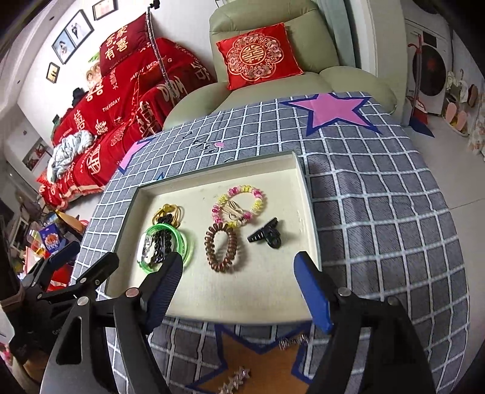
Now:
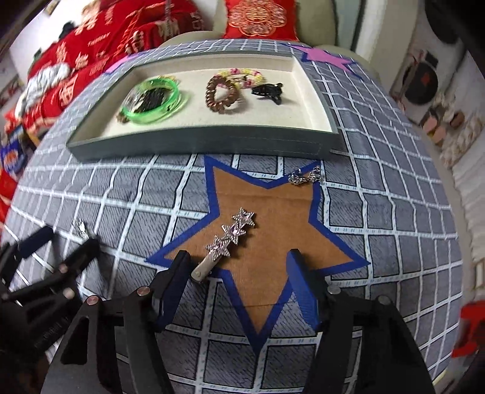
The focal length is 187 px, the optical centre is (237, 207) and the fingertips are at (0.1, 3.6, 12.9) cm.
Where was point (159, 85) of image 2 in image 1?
[165, 226]
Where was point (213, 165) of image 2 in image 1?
[221, 330]
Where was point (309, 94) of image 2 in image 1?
[308, 221]
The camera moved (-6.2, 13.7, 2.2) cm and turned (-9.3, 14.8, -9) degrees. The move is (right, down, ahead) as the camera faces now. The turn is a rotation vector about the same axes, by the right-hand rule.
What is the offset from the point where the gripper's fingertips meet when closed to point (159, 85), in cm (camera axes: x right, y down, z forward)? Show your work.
Same point in image 1: (165, 226)
Lens distortion: too large to triangulate
Depth by eye ≈ 20.5 cm
Right of the camera ≈ -11.0 cm
Down from the camera ≈ -17.1 cm
From the fingertips = (right, down, depth) − fingertips = (-11.0, -17.1, 20.5) − (0.1, 3.6, 12.9) = (-11.1, -20.7, 7.6) cm
Would closing now pinch that exact spot? no
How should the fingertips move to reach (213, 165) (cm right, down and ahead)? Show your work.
Same point in image 1: (221, 330)
Lens distortion: too large to triangulate
Depth by eye ≈ 15.8 cm
Right of the camera = (x − centre x) × depth / focal length = (213 − 237) × 15.8 / 187 = -2.0 cm
Down from the camera = (y − centre y) × depth / focal length = (165 − 207) × 15.8 / 187 = -3.5 cm
From the fingertips = (right, down, depth) − fingertips = (-2.0, -3.5, 15.8) − (0.1, 3.6, 12.9) = (-2.1, -7.1, 2.9) cm
Would closing now pinch that exact spot? no
